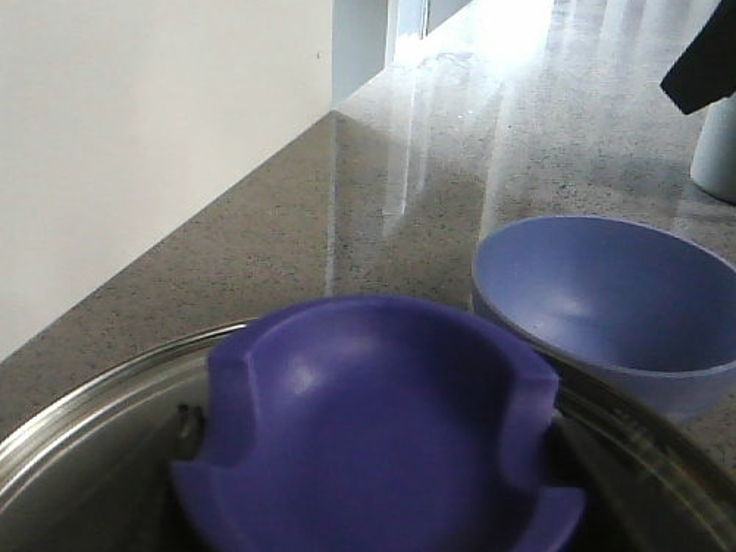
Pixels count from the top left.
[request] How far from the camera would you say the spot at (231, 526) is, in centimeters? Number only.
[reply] 9.5
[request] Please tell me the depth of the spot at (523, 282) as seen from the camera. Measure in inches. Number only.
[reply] 17.5
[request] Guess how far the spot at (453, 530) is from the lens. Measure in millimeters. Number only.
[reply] 105
